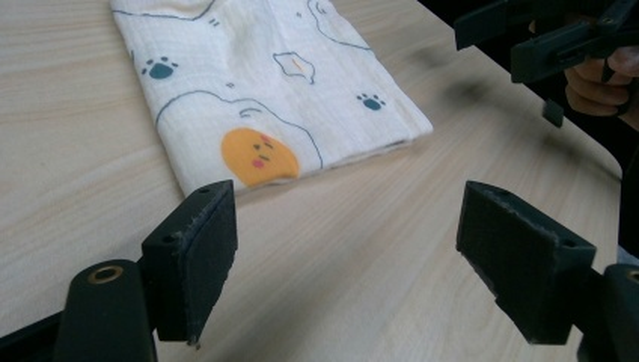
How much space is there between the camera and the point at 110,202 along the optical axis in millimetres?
125

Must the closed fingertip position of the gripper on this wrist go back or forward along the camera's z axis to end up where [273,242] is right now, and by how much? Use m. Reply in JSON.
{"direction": "forward", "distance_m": 0.027}

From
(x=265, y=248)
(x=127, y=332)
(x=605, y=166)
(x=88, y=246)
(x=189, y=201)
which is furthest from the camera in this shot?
(x=605, y=166)

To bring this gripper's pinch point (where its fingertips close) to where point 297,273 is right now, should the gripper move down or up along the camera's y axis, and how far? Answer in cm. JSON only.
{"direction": "down", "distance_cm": 3.1}

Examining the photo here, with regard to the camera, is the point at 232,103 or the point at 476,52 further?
the point at 476,52

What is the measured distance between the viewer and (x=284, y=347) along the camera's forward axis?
0.119 meters

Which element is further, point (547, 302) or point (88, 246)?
point (88, 246)

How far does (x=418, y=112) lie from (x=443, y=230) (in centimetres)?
7.6

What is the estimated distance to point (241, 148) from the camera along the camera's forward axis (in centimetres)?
14.8

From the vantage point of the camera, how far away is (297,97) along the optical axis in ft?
0.600

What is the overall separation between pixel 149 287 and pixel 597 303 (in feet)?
0.288

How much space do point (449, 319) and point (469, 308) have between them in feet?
0.048

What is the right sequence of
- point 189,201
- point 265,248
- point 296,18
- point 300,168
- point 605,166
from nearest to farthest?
point 189,201
point 265,248
point 300,168
point 296,18
point 605,166

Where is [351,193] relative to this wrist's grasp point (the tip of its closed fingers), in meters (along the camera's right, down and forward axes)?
(0.007, -0.001, 0.059)

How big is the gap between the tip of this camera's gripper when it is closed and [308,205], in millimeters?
47

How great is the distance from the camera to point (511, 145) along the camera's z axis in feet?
0.879

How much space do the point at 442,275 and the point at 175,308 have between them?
0.444 ft

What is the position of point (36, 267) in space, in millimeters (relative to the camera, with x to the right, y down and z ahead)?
(-92, 28, 105)

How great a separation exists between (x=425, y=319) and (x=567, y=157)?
0.243 metres

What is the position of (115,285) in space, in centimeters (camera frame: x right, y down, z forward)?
(-3.7, 1.9, 5.9)

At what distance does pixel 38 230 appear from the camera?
0.111m

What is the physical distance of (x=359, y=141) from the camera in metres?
0.181

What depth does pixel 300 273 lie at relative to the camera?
0.137 metres

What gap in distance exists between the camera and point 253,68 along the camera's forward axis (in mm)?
181

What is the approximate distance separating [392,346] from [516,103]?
11.28 inches

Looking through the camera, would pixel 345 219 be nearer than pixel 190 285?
No

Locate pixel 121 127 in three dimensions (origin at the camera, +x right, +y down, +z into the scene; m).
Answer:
(-0.089, -0.024, 0.145)
